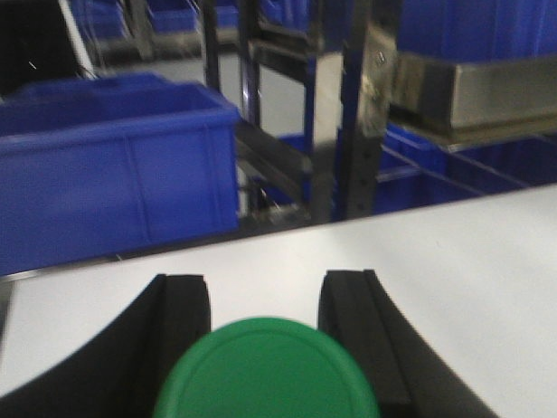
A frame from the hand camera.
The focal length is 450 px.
camera-to-spot at pixel (510, 218) distance: 58.6 cm
camera-to-spot at pixel (501, 211) distance: 60.1 cm
range to the spot at pixel (104, 382): 7.3 cm
depth order the spot at pixel (280, 342) vs the spot at pixel (182, 177) - farther: the spot at pixel (182, 177)
the spot at pixel (166, 156) z distance from camera: 55.2 cm
the spot at pixel (528, 239) distance to camera: 55.1 cm
spatial distance the spot at pixel (104, 382) to the spot at pixel (166, 156): 50.1 cm
